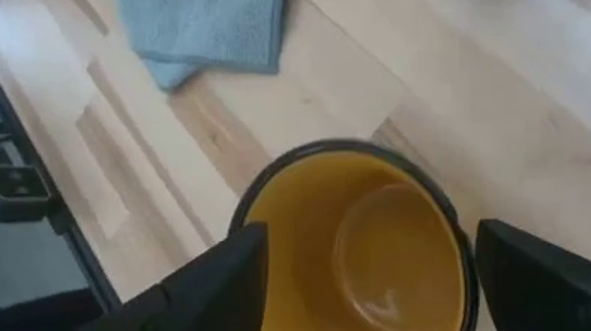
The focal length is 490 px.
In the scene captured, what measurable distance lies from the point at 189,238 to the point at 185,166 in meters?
0.055

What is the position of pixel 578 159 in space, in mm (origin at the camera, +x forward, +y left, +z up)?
(240, -145, 3)

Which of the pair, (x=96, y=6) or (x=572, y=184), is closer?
(x=572, y=184)

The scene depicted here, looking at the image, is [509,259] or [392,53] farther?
[392,53]

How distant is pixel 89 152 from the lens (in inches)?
17.47

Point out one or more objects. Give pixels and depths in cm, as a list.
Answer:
- yellow mug (354, 279): 28.2 cm

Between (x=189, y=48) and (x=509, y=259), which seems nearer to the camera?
(x=509, y=259)

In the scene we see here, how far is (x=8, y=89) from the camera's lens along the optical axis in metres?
0.520

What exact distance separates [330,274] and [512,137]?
12.7cm

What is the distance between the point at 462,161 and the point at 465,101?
3.5 cm

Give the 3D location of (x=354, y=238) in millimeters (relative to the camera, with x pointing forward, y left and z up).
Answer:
(281, -35, -42)

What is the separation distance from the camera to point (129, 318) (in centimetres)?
6.5

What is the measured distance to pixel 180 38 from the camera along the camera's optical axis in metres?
0.376

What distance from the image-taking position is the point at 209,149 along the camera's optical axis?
0.370 metres

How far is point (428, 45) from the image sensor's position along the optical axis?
285mm

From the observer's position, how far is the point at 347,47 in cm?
31.4

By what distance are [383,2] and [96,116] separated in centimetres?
27.7

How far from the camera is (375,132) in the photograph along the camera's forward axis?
11.93 inches
